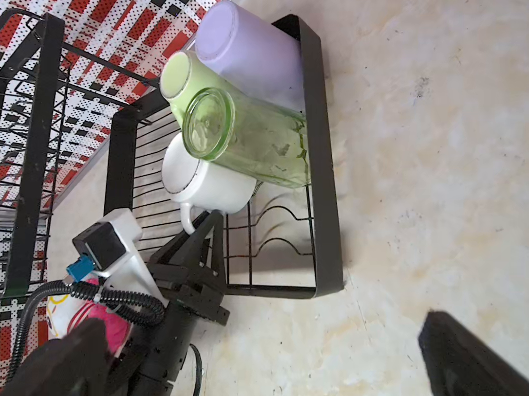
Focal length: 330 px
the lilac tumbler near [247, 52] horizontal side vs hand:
Left.
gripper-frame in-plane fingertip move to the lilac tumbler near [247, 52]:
Left 1.7cm and up 3.2cm.
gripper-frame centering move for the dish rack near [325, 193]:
Right 6.3cm and down 9.5cm.
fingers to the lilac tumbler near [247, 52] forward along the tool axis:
25.6cm.
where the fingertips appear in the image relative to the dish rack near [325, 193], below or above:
Below.
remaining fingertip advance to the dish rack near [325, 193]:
22.6cm.
